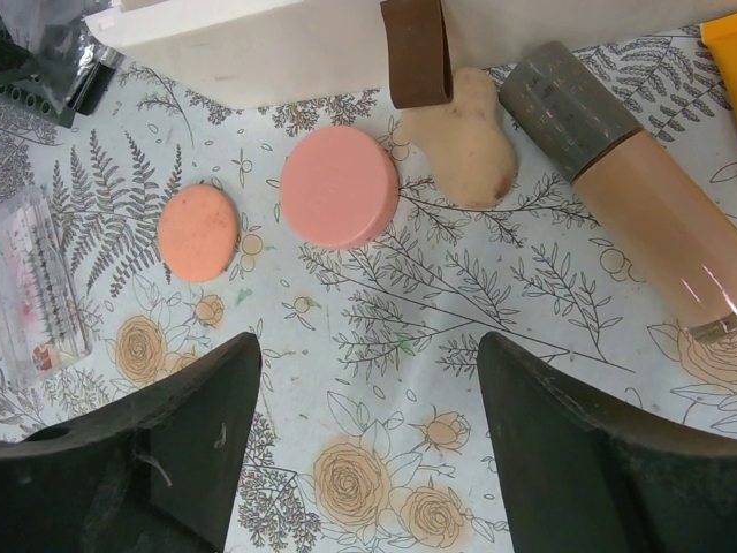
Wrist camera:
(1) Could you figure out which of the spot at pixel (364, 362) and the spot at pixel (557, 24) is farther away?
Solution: the spot at pixel (364, 362)
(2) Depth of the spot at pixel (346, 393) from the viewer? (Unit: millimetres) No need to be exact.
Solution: 236 millimeters
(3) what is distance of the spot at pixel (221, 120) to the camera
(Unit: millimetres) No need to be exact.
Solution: 270 millimeters
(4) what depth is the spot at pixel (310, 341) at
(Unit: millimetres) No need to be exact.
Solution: 245 millimeters
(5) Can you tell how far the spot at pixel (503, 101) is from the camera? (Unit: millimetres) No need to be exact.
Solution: 193 millimeters
